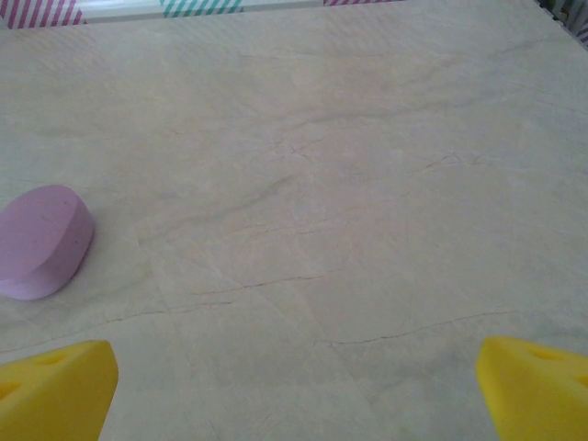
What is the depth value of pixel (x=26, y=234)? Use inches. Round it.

7 inches

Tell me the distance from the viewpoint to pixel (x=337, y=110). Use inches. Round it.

10 inches

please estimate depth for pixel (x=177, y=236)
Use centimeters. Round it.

20 centimeters

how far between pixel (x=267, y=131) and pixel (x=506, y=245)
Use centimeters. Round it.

16 centimeters

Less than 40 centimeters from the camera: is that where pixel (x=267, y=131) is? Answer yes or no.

yes

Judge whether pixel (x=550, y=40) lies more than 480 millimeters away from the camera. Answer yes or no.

no

